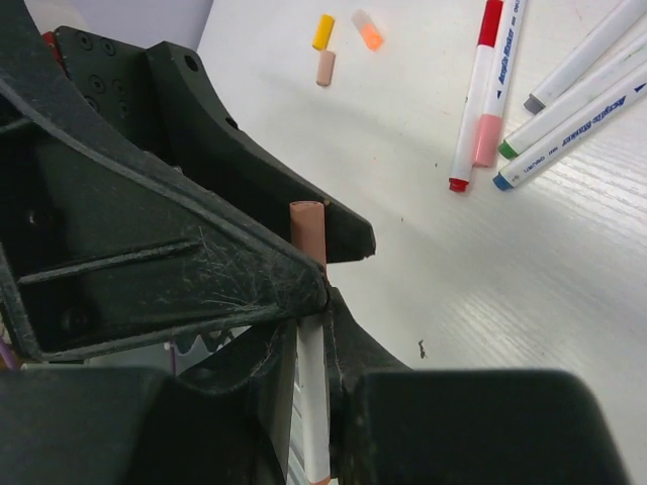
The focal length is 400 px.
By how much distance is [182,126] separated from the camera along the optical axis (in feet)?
0.538

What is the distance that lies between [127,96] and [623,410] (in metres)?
0.255

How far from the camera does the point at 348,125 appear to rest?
0.346 m

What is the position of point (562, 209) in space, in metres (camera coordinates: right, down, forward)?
(0.127, -0.019, 0.212)

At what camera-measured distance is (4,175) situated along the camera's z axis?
0.343 feet

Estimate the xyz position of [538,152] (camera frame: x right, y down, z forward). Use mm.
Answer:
(116, -51, 216)

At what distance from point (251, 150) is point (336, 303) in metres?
0.074

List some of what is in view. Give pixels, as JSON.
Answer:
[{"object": "pen", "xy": [312, 404]}]

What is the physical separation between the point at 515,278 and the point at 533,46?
13.7 cm

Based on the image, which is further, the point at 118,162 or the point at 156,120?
the point at 156,120

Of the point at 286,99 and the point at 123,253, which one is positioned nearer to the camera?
the point at 123,253

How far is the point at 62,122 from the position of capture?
9.8 centimetres

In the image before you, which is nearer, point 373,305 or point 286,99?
point 373,305

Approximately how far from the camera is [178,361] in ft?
1.735

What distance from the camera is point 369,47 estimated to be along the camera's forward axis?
329 mm

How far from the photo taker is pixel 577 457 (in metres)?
0.030

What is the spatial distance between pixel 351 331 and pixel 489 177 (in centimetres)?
18.6

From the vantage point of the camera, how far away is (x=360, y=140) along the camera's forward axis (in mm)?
333
